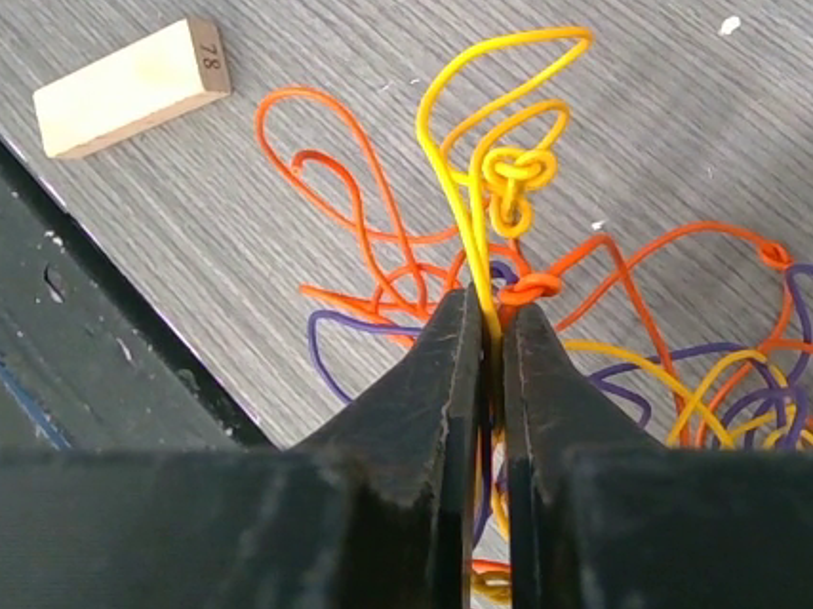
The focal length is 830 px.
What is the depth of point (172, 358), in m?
0.29
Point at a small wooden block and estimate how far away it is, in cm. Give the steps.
Position in the image: (158, 78)
Opposite edges: (114, 51), (146, 127)
Apparent size = sqrt((146 - 114)^2 + (127 - 51)^2) = 82 px
Actual size: about 2.8 cm
Distance from the camera = focal length * actual size / apparent size = 830 * 2.8 / 82 = 28.3 cm
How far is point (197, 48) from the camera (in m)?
0.26
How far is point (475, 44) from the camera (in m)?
0.23
